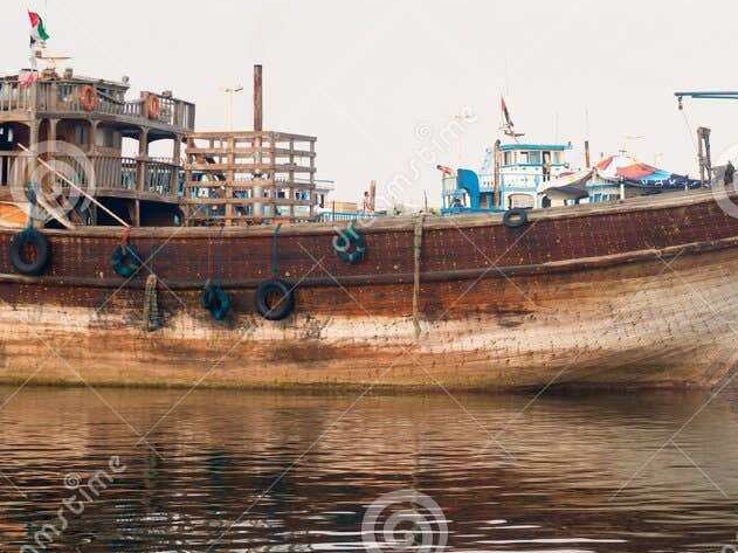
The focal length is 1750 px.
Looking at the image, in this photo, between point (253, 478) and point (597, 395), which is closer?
point (253, 478)

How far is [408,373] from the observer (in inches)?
1670

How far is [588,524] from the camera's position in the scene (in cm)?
2167

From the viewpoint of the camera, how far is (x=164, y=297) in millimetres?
44470

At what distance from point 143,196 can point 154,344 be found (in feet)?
16.7

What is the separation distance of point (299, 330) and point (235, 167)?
5481 millimetres

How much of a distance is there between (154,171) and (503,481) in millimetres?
26931

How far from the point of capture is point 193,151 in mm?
50882

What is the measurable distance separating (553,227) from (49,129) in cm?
1570

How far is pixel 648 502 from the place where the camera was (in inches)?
931

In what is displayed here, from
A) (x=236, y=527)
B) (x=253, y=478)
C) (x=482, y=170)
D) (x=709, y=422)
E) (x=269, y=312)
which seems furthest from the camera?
(x=482, y=170)

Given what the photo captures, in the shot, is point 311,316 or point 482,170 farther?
point 482,170

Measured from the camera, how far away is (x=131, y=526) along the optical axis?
21.9 meters

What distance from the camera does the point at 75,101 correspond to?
159 feet

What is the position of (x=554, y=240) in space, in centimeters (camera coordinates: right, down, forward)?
(421, -84, 3975)

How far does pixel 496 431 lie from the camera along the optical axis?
110 feet

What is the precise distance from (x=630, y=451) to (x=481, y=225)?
11.3 m

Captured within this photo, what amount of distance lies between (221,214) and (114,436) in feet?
63.6

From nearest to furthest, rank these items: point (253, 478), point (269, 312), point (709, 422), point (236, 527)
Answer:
point (236, 527) < point (253, 478) < point (709, 422) < point (269, 312)

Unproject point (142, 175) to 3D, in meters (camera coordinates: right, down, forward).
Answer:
(-6.11, -2.71, 49.02)

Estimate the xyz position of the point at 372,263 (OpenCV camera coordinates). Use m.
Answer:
(0.09, -0.30, 41.51)

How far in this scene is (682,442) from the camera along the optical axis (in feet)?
105

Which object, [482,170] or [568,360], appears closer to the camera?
[568,360]
